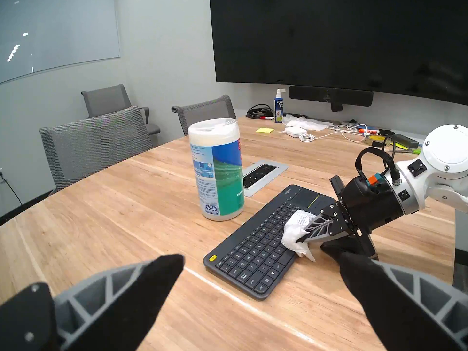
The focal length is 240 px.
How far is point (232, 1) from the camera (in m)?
1.256
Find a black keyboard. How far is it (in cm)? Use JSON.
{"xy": [251, 259], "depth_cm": 42.0}
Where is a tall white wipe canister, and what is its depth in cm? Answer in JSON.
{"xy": [214, 139], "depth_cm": 45.0}
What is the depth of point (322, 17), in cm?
108.8
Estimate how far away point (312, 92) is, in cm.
125.6
